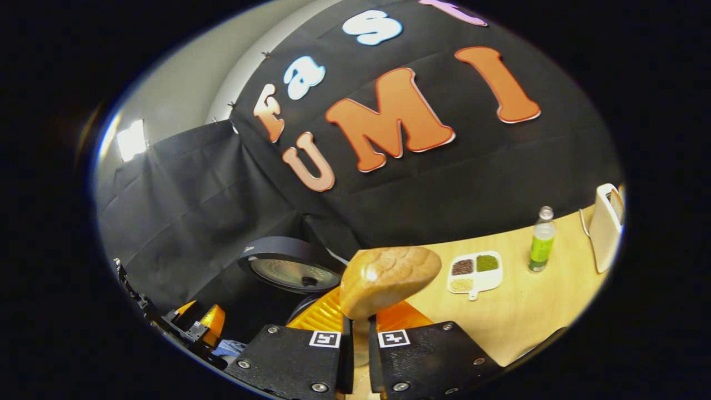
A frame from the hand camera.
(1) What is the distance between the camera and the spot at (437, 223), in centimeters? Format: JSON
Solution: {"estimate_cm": 61.8}
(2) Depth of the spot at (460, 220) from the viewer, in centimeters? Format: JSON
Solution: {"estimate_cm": 56.2}
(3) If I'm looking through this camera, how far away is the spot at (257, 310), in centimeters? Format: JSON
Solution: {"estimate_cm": 75.0}
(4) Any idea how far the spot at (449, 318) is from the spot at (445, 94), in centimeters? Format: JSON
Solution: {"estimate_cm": 66.8}
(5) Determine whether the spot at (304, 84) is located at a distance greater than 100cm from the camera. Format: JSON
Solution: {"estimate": false}
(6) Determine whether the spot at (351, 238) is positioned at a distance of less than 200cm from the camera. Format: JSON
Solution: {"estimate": true}
